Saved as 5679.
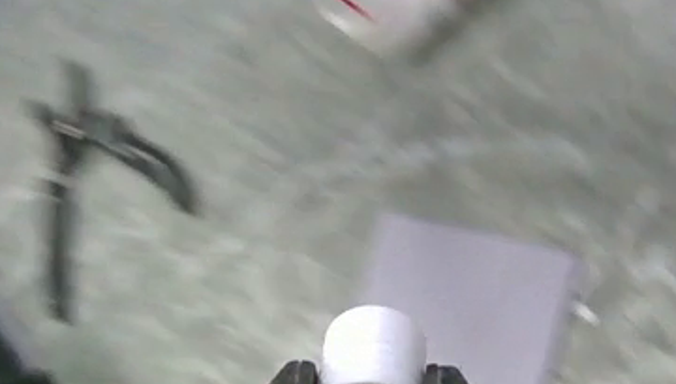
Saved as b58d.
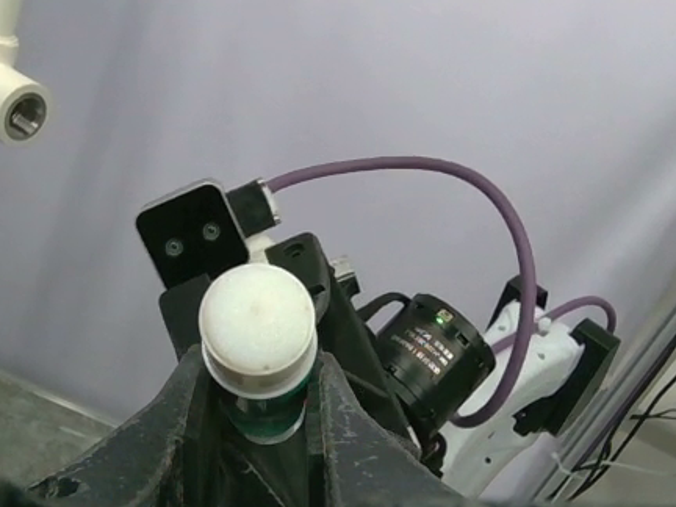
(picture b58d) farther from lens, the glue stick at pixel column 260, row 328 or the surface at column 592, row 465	the surface at column 592, row 465
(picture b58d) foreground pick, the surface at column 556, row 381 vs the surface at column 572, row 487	the surface at column 556, row 381
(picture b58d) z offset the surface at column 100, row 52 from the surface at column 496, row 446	200 mm
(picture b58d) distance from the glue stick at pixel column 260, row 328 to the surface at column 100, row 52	739 mm
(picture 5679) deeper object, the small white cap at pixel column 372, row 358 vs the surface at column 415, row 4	the surface at column 415, row 4
